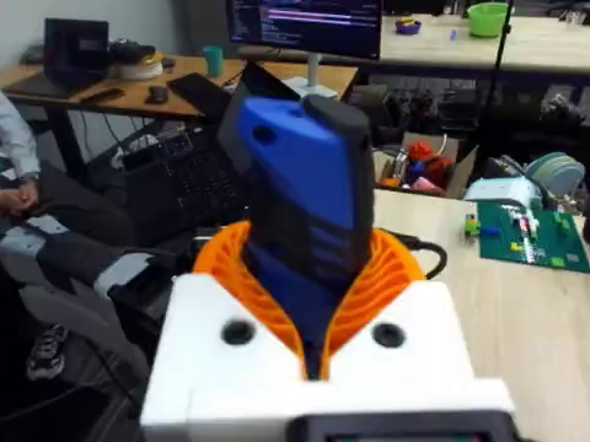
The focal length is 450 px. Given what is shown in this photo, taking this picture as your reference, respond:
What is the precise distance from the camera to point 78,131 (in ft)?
8.651

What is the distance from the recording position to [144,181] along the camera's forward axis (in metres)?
0.988

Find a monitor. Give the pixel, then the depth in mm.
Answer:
(304, 25), 1454 mm

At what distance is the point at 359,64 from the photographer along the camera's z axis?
1985 mm

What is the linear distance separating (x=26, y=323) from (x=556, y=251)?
1.878m

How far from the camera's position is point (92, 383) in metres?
1.567

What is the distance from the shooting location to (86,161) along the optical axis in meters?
2.731

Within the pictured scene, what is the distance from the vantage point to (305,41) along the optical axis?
1480mm

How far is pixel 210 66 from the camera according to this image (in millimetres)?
1785

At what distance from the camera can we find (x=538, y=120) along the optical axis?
202.9cm

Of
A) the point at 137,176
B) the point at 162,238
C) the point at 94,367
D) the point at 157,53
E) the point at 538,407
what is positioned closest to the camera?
the point at 538,407

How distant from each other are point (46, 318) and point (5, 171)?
128.7 cm

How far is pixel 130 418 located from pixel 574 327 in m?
1.331

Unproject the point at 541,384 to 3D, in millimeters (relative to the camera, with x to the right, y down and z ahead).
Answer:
(291, 194, 531)

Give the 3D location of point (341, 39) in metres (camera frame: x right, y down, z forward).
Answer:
(0.145, -0.571, 1.404)

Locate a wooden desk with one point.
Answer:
(515, 44)

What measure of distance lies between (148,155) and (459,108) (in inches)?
80.69

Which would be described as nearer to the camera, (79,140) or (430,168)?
(430,168)

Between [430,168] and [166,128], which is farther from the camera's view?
[166,128]
